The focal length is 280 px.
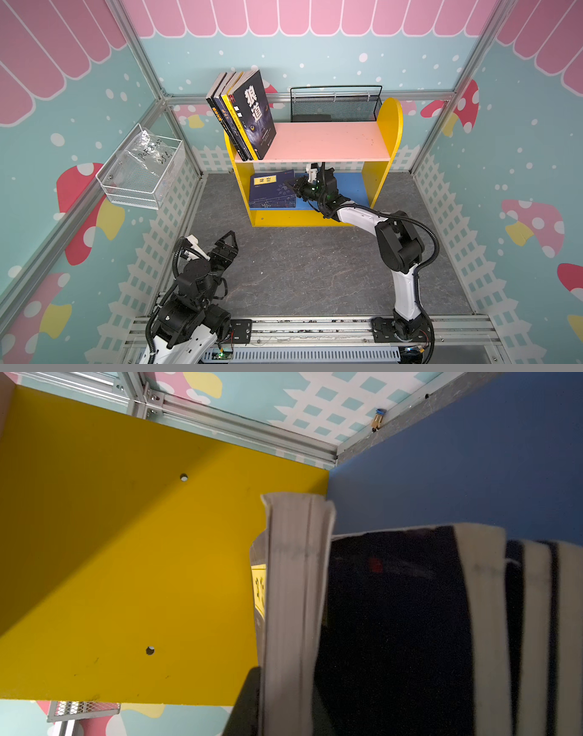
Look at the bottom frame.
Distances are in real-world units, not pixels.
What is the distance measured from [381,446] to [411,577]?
128 mm

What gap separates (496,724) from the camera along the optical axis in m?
0.08

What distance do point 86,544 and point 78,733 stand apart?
506mm

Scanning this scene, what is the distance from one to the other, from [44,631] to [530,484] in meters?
0.28

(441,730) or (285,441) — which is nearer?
(441,730)

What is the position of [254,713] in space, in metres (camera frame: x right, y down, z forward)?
(-0.010, 0.038, 0.077)

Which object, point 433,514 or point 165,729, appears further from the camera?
point 165,729

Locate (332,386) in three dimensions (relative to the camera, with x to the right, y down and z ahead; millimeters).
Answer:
(66, -255, 439)

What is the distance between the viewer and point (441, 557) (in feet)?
0.26

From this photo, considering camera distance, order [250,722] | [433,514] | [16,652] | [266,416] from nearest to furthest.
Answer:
[250,722]
[433,514]
[16,652]
[266,416]

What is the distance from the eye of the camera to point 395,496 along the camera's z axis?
0.17 meters

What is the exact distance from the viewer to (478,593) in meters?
0.08

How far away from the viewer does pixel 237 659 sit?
0.24 meters

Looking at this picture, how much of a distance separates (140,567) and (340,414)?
1.461 ft

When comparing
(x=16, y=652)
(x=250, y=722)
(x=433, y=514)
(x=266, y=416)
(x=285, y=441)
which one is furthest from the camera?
(x=285, y=441)

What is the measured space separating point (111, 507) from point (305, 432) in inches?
19.02

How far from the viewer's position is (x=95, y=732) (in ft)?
1.76

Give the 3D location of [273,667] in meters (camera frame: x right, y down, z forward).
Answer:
(-0.004, 0.025, 0.070)

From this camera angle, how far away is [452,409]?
136mm

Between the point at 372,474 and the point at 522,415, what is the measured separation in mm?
96

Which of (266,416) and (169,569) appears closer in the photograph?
(169,569)

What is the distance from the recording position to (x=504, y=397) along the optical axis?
0.368 feet

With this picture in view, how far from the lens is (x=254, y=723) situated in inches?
2.99
